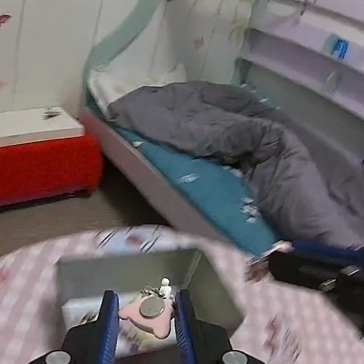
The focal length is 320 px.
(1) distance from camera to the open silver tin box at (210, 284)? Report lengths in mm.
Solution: 288
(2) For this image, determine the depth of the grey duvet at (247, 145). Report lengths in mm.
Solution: 1236
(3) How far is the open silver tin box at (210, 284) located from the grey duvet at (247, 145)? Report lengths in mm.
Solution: 1005
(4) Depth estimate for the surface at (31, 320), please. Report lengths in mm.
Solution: 247
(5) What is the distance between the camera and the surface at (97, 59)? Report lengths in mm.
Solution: 1532
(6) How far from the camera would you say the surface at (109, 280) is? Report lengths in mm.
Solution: 279
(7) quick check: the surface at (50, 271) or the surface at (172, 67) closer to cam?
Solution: surface at (50, 271)
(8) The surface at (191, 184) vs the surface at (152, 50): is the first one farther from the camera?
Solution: No.
